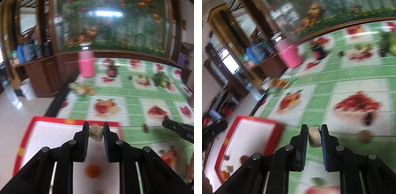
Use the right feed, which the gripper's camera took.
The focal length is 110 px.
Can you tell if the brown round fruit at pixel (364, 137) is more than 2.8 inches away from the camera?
yes
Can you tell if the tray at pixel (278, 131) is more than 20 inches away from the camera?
no
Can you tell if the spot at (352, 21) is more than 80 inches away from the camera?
no
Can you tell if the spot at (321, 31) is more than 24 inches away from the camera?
yes
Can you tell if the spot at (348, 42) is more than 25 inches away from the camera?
no
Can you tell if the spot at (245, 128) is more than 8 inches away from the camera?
yes
